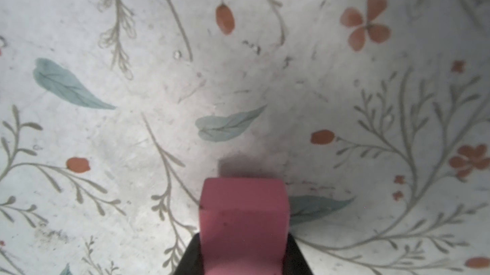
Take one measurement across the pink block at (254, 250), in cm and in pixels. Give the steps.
Real span ~ 2.9 cm
Endpoints: (201, 250), (284, 250)
Span in the image = 284 - 201 = 83 px
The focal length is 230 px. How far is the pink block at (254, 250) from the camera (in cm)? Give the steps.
Distance from the camera = focal length * real span / span in the image = 230 * 2.9 / 83 = 8.0 cm
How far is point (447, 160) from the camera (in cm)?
7.7
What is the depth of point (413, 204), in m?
0.085
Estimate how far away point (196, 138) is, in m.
0.085
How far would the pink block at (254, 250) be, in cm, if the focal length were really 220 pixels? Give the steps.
Distance from the camera = focal length * real span / span in the image = 220 * 2.9 / 83 = 7.7 cm
